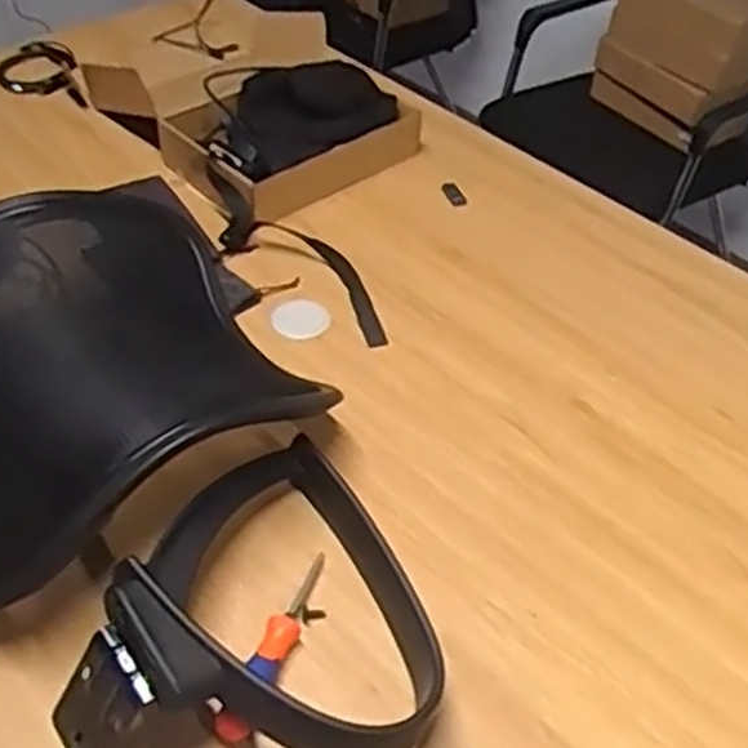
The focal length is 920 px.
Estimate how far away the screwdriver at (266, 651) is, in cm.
76.2
